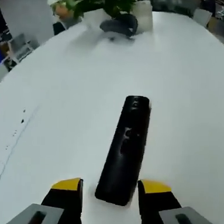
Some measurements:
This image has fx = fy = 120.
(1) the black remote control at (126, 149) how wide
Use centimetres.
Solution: Probably around 4.1 cm.
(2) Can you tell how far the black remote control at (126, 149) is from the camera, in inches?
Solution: Maybe 5.6 in.
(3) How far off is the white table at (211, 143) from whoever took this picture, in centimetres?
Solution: The white table at (211, 143) sits about 13.2 cm away.
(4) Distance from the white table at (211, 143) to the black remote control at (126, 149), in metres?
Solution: ~0.127 m
